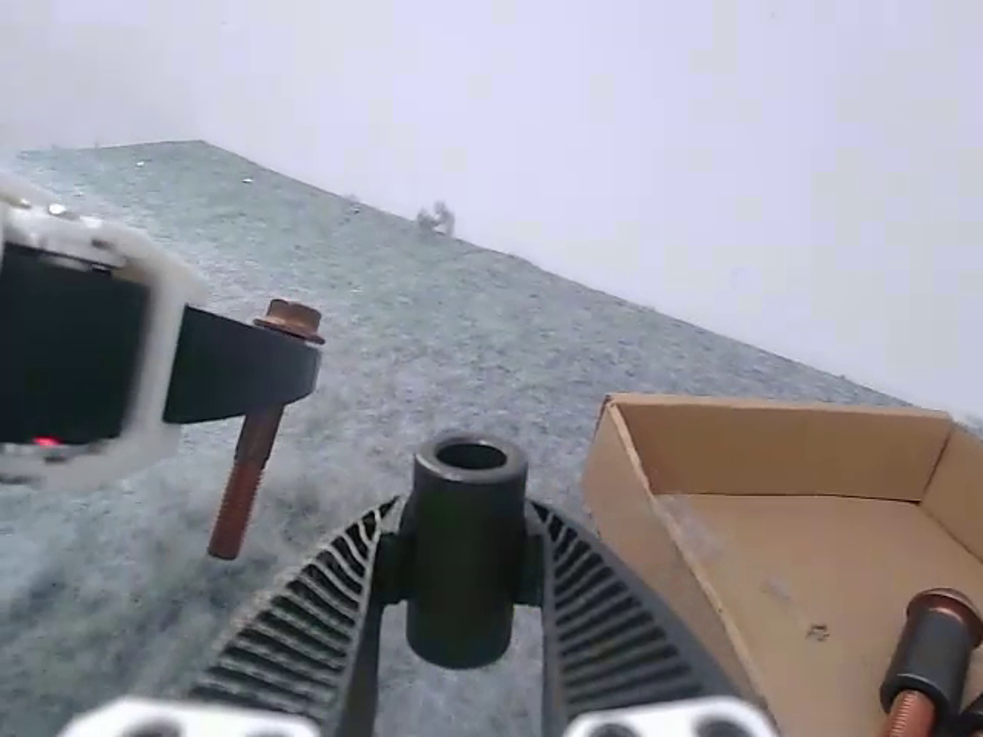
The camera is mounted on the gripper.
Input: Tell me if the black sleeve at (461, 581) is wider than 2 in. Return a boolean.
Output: false
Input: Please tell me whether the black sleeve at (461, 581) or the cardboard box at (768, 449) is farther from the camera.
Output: the cardboard box
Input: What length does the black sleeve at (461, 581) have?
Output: 1.5 in
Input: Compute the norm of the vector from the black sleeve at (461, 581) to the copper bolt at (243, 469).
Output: 3.4 in
